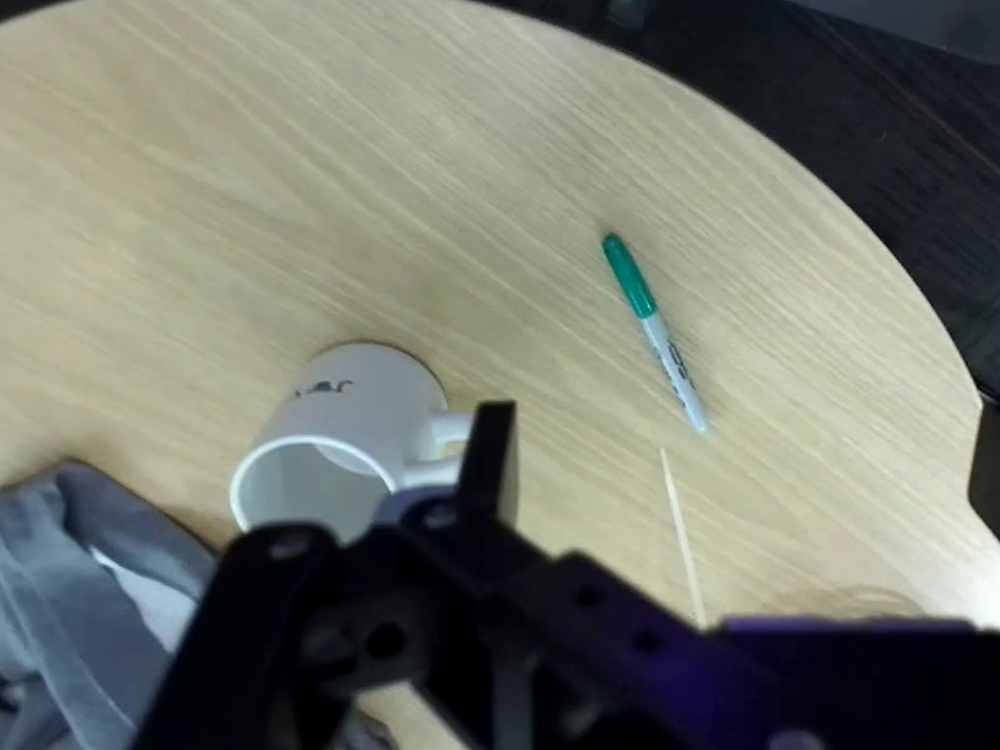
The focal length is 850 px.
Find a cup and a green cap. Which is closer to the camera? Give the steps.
Cup: pixel (354, 437), depth ≈ 42.1 cm
Green cap: pixel (626, 270), depth ≈ 47.9 cm
Comparison: 42.1 < 47.9
Closer to the camera: cup
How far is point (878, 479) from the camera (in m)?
0.541
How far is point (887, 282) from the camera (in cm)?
48.5
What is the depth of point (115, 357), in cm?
52.4
